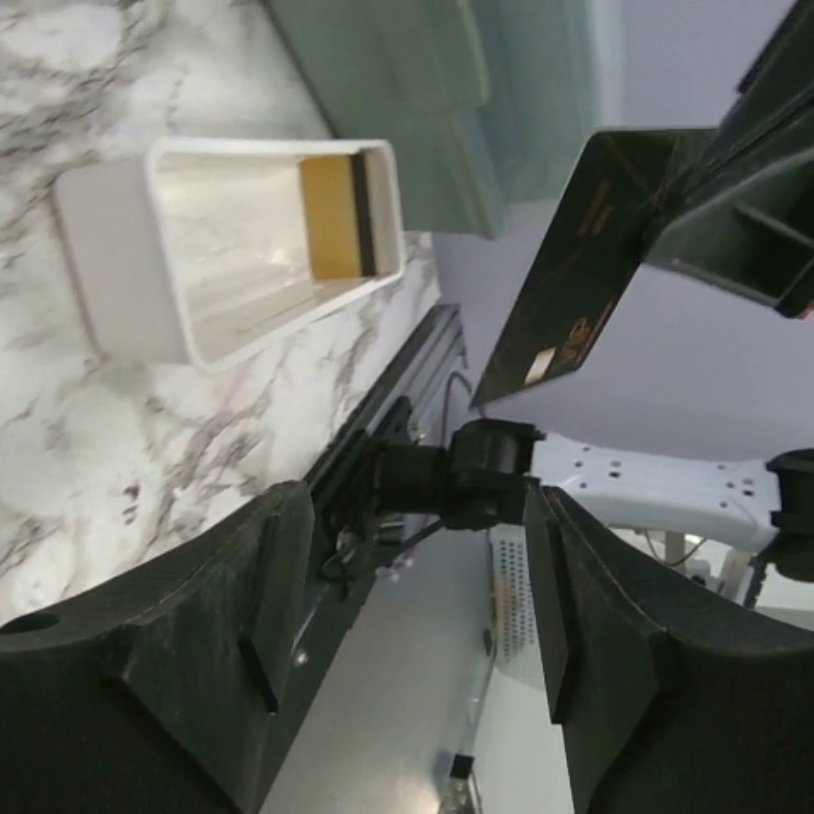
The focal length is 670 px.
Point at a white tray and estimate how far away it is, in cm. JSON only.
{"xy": [187, 236], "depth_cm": 35.9}
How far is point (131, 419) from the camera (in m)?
0.329
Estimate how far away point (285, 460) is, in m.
0.469
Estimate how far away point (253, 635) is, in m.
0.107
